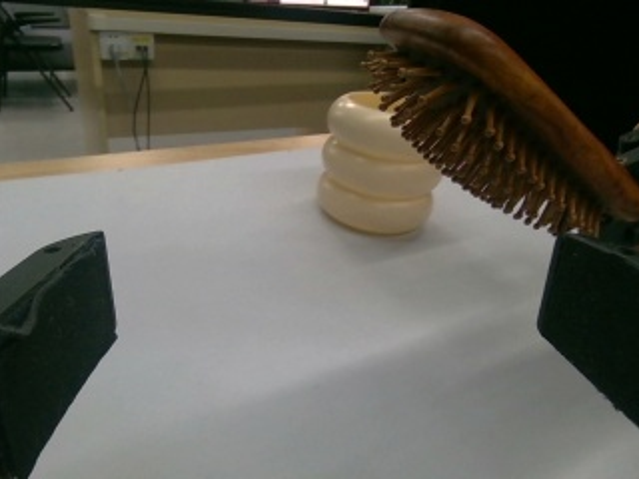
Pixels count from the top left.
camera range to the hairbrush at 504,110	15.0 centimetres
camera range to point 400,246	36.5 centimetres
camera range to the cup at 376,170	34.2 centimetres
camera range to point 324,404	21.5 centimetres
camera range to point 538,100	14.3 centimetres
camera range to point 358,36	167.9 centimetres
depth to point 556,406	23.9 centimetres
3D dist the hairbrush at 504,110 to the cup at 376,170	19.2 centimetres
